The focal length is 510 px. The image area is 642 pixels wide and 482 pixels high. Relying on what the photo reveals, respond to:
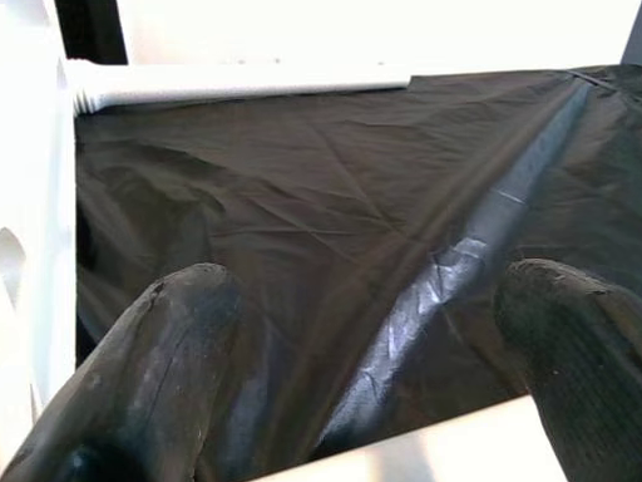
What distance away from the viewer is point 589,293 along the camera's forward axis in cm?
7.4

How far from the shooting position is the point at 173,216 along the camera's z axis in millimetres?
333

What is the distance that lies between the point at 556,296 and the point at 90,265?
265 millimetres

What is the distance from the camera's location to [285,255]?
0.304m

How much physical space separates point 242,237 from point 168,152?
13.5 centimetres

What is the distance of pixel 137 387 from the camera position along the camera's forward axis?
61mm

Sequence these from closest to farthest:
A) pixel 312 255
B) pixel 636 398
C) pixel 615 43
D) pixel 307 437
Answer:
pixel 636 398 → pixel 307 437 → pixel 312 255 → pixel 615 43

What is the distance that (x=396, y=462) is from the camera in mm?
146

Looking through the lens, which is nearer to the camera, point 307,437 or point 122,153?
point 307,437

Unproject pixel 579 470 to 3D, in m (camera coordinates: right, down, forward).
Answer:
(0.037, 0.033, 0.072)

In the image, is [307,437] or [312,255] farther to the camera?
[312,255]

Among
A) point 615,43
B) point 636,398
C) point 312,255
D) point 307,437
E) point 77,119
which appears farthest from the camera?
point 615,43

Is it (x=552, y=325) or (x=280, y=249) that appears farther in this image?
(x=280, y=249)

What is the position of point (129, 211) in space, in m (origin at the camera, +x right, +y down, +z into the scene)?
(-0.124, -0.019, 0.337)

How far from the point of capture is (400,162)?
1.390ft

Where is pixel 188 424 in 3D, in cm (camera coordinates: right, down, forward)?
(-1.8, 2.5, 7.0)

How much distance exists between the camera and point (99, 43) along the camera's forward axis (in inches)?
26.27

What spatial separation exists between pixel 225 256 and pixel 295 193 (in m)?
0.090

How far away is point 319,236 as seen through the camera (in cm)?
32.2

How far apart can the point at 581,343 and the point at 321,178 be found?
32.7 cm

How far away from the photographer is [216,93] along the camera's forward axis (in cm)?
49.2

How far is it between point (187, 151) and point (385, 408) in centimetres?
28.1
